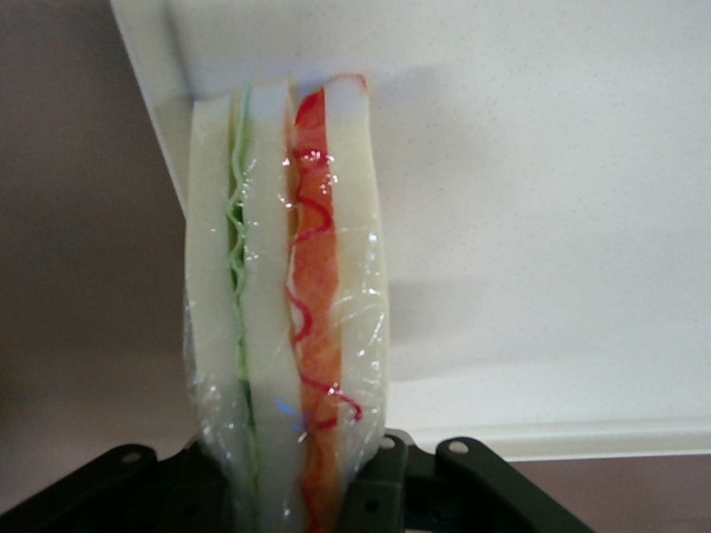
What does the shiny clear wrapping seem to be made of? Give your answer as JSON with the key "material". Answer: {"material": "plastic"}
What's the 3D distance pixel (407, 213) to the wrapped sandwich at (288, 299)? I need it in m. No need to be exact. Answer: 0.08
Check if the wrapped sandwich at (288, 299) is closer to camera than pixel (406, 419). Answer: yes
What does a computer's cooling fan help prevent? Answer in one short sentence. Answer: It helps prevent the computer's parts from overheating.
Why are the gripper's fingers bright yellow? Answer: The gripper's fingers are actually black, not bright yellow.
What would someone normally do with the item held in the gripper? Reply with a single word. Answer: Eat
